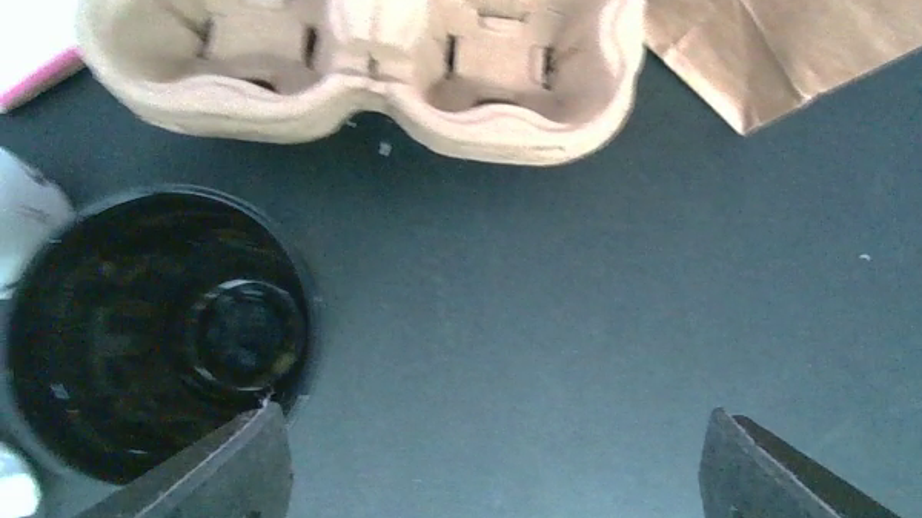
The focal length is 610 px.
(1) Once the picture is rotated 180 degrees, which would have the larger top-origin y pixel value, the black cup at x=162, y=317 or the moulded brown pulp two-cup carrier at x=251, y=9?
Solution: The moulded brown pulp two-cup carrier
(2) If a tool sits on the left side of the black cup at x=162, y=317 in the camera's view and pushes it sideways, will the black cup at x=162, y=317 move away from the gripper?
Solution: No
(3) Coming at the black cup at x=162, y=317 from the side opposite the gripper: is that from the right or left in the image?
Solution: Left
